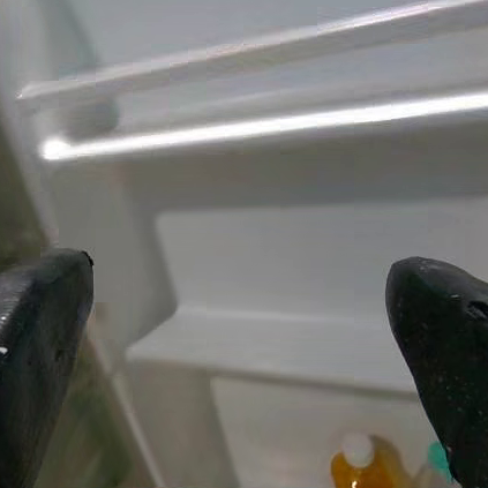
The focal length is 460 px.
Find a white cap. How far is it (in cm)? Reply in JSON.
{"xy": [359, 451], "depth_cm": 46.3}
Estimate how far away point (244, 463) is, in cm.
58.3
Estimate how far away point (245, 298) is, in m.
0.43
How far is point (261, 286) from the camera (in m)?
0.42
